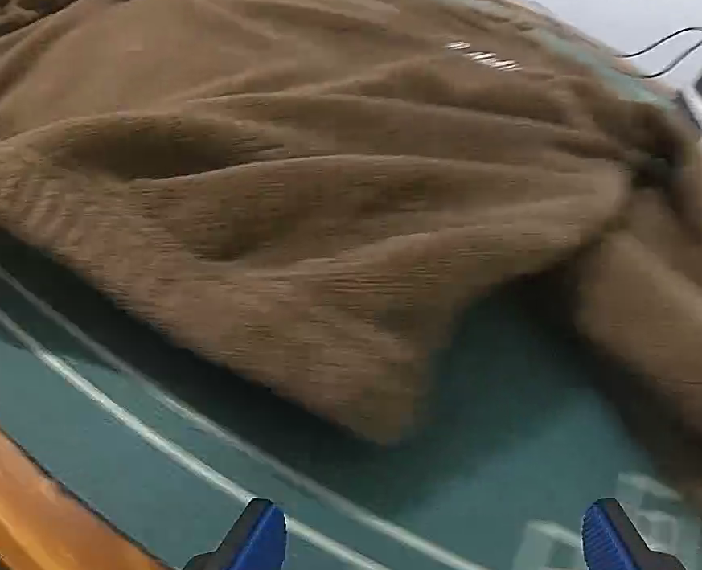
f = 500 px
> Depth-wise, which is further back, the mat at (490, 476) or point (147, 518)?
the mat at (490, 476)
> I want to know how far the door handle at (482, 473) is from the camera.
no door handle in view
